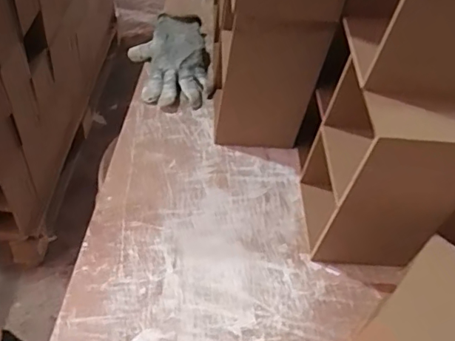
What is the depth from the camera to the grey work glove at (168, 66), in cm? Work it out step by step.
Opposite edges: (165, 13), (165, 109)
Actual size across the view ≈ 14.9 cm
Size in pixels = 109 − 13 = 96 px
Focal length ≈ 490 px
Distance = focal length × actual size ÷ size in pixels = 490 × 14.9 ÷ 96 = 76.1 cm
